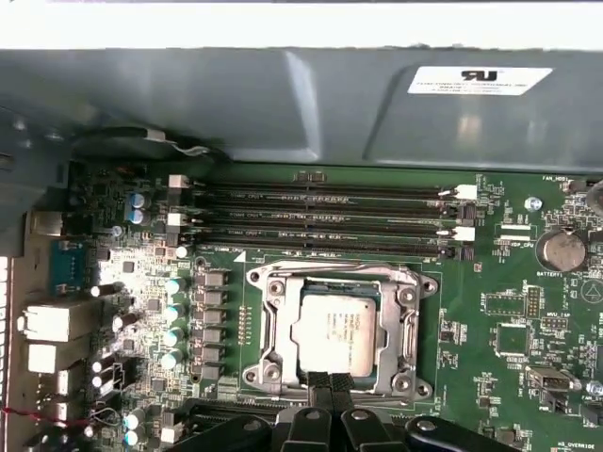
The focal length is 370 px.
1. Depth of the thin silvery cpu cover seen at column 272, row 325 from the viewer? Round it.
The camera is 20 cm from the thin silvery cpu cover seen at column 272, row 325.
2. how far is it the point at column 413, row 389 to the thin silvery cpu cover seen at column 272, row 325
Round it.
Just about 8 cm.
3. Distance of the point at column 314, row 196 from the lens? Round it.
It's roughly 20 cm from the lens.
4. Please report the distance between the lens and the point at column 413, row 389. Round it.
It's 19 cm away.
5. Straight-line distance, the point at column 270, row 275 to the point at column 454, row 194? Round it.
roughly 10 cm
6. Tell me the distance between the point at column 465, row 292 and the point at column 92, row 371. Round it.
It comes to 22 cm.
